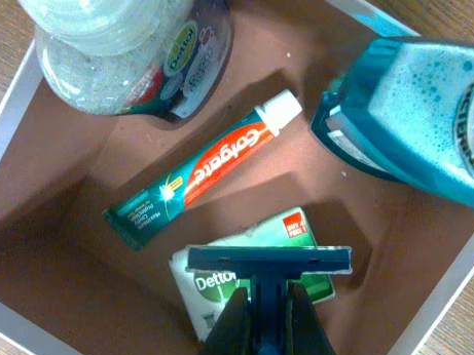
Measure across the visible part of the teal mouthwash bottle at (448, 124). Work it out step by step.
Real span ~ 4.0 cm
Endpoints: (448, 43), (448, 198)
Span in the image = 198 - 43 = 155 px
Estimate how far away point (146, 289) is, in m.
0.231
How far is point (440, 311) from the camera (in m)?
0.133
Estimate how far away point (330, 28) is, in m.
0.160
